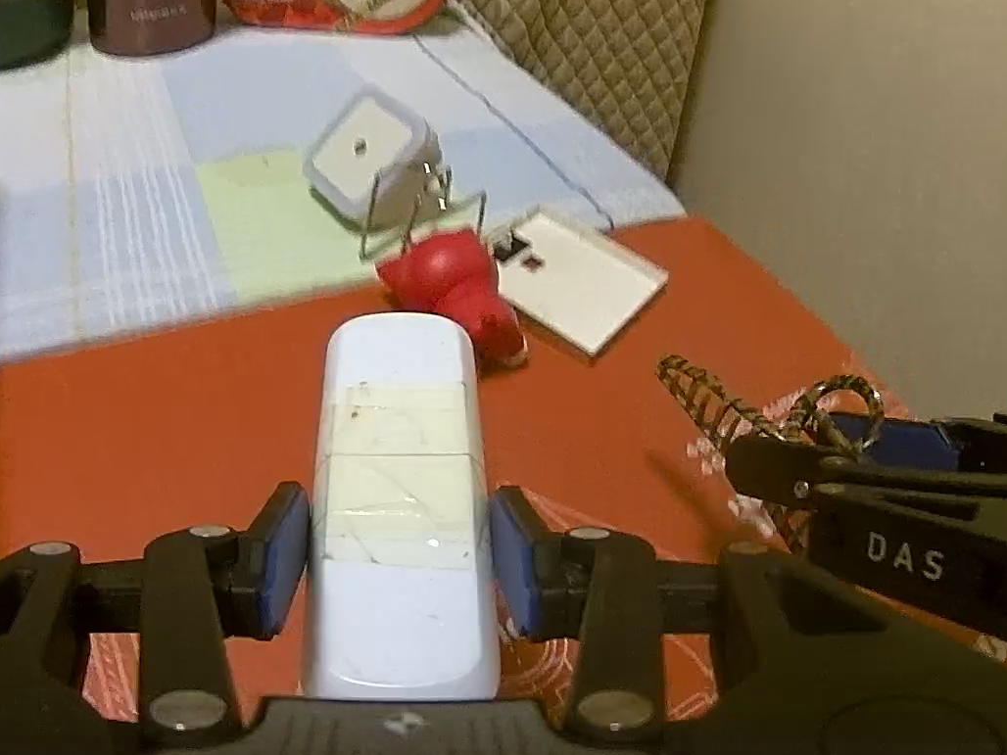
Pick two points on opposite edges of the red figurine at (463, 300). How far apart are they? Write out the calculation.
True span ≈ 7.0 cm
Edges: (416, 241), (514, 364)
Span in the image = sqrt((514 - 416)^2 + (364 - 241)^2) = 157 px
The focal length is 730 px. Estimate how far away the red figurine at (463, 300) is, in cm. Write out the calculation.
Distance from the camera = focal length * true span / span in the image = 730 * 7.0 / 157 = 32.5 cm
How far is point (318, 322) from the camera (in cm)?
33.5
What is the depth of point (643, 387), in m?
0.324
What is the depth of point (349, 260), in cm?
37.1
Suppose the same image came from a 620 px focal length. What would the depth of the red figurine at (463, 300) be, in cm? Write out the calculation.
Distance from the camera = focal length * true span / span in the image = 620 * 7.0 / 157 = 27.6 cm
